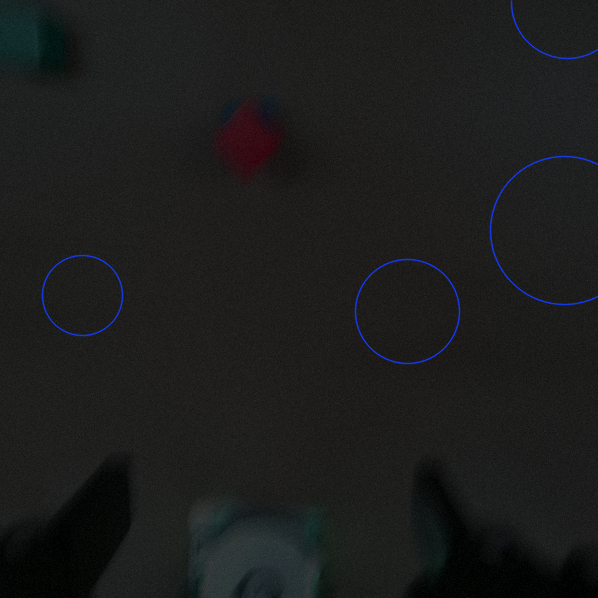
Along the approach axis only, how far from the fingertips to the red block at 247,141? 31.4 cm
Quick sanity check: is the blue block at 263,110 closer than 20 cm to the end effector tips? no
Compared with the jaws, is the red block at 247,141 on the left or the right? left
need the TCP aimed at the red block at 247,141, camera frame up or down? up
